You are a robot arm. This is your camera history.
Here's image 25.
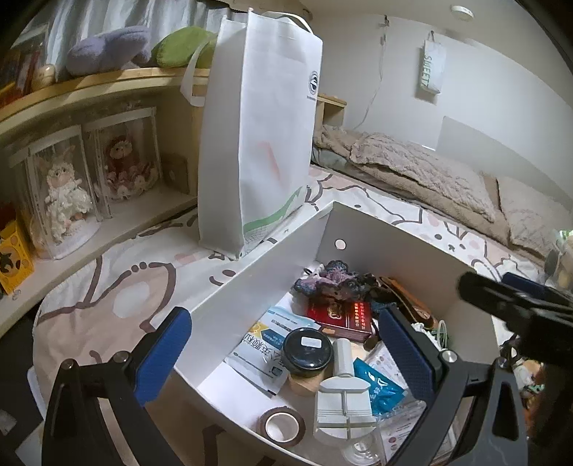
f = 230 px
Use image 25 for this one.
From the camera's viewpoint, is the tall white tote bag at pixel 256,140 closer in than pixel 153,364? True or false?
False.

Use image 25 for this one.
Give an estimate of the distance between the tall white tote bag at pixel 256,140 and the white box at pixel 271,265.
17.4 cm.

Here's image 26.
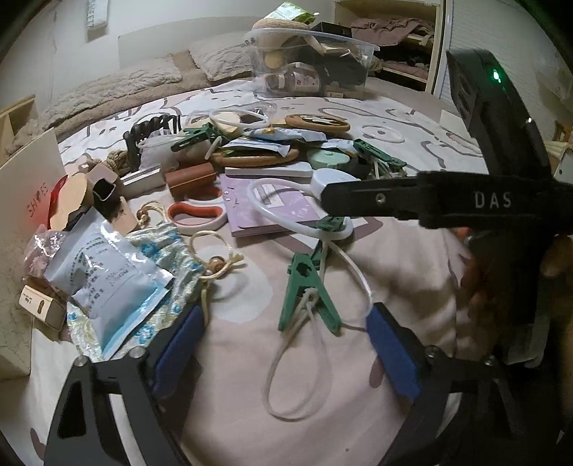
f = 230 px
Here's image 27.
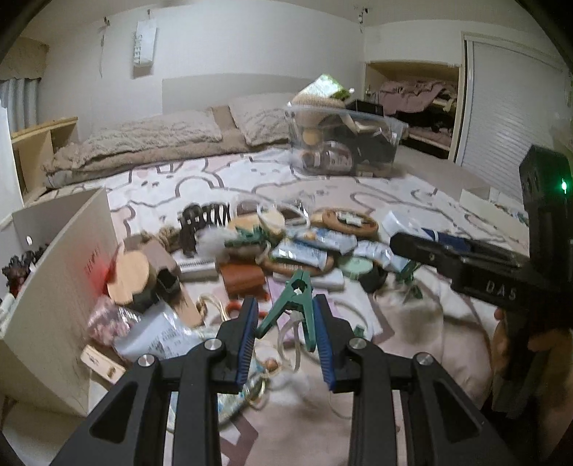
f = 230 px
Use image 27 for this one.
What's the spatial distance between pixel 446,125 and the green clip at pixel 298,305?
157.0 cm.

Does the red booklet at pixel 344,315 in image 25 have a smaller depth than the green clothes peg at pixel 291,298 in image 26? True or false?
False.

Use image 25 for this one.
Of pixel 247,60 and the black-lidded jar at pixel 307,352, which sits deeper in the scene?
Pixel 247,60.

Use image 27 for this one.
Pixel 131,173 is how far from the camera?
60.3 cm.

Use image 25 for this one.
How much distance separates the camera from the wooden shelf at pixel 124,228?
33.9 cm.

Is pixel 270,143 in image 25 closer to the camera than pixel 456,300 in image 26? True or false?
False.

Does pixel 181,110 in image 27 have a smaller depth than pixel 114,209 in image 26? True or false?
False.

